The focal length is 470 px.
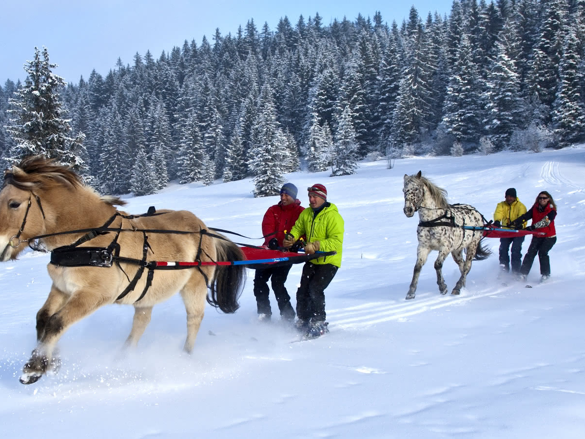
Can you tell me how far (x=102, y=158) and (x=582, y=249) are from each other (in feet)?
226

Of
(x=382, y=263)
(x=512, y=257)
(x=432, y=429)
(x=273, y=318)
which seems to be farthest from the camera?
(x=382, y=263)

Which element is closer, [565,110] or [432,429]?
[432,429]

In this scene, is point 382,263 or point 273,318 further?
point 382,263

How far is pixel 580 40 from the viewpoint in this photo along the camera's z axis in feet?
156

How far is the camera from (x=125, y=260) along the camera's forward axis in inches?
169

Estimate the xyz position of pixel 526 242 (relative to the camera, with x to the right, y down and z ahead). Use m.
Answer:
(6.69, 0.65, 13.15)

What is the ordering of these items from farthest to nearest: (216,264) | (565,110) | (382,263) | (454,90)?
(454,90) → (565,110) → (382,263) → (216,264)

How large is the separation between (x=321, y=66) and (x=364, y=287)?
66093mm

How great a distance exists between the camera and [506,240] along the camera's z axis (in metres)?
9.85

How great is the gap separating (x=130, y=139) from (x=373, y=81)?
123ft

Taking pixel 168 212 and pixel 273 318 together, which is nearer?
pixel 168 212

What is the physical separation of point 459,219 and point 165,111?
7813 centimetres

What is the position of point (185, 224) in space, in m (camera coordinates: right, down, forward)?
(-1.22, 0.05, 5.39)

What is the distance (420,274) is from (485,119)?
138 ft

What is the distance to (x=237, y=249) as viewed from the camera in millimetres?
5931

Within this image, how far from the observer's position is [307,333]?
5.76 metres

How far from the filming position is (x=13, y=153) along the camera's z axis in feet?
77.8

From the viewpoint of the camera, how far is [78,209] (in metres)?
4.27

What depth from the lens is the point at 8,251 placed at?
12.5ft

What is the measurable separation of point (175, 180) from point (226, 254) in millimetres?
64103

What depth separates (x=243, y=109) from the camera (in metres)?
66.4

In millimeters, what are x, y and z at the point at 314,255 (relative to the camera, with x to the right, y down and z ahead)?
(271, 450, 5795)
